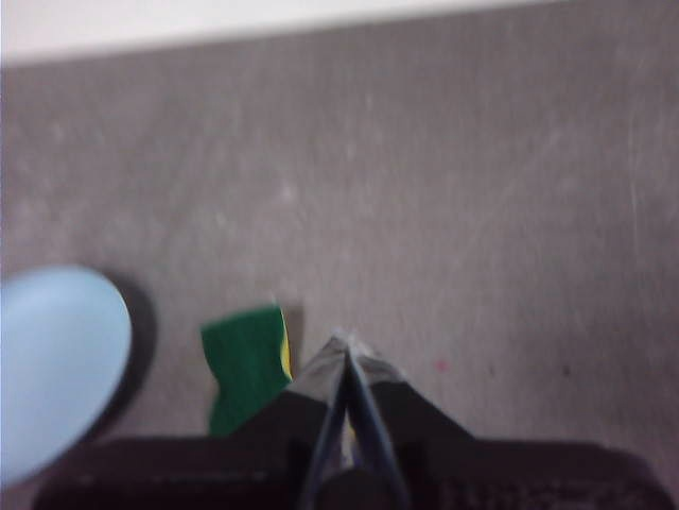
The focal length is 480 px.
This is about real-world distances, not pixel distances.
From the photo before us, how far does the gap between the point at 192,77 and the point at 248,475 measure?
69.1 centimetres

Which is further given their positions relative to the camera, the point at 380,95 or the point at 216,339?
the point at 380,95

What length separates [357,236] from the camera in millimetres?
460

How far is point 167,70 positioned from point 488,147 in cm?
46.4

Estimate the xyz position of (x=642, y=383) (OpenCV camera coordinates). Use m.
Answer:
(0.212, 0.093, 0.347)

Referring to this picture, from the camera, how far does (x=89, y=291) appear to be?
17.93 inches

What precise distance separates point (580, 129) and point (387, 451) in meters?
0.497

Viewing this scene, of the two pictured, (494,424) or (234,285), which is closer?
(494,424)

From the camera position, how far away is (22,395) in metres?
0.416

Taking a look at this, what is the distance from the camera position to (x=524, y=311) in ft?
1.283

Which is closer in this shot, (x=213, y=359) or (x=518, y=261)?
(x=213, y=359)

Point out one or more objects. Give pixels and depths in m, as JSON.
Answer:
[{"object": "sponge", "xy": [247, 367], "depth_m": 0.365}, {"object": "plate", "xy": [58, 367], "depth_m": 0.425}]

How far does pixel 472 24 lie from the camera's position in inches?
24.40

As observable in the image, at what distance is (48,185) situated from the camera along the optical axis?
575 millimetres

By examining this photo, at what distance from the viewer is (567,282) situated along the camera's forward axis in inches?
15.72

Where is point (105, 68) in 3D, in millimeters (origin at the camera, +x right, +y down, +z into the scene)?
(-358, -273, 710)

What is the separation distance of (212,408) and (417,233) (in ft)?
0.767

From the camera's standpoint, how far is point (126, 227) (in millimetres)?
516
